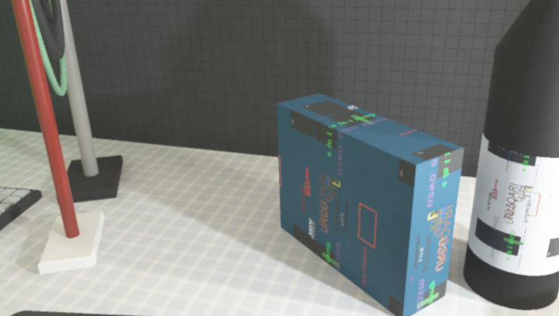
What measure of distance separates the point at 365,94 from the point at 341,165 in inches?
11.64

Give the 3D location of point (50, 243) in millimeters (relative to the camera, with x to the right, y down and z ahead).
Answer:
(-255, 95, 570)

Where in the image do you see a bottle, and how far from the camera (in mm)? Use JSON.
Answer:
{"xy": [537, 141], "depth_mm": 408}

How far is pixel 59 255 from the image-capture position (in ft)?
1.80

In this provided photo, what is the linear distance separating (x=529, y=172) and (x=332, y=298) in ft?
0.70

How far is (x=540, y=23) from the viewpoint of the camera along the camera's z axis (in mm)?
389

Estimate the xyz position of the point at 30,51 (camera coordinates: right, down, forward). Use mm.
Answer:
(-239, -103, 490)

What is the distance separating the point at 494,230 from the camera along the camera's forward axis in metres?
0.46

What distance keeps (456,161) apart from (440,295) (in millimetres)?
141

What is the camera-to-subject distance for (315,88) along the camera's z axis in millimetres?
769

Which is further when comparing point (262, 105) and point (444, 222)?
point (262, 105)

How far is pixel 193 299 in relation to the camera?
0.50 meters

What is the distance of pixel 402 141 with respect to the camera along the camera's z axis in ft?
1.46

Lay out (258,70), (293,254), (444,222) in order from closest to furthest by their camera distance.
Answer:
1. (444,222)
2. (293,254)
3. (258,70)

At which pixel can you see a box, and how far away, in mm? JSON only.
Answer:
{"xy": [369, 199], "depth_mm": 458}

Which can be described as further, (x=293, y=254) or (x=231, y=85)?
(x=231, y=85)

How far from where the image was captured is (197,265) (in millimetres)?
550

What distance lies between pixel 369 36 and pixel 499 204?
13.67 inches

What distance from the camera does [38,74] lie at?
501 mm
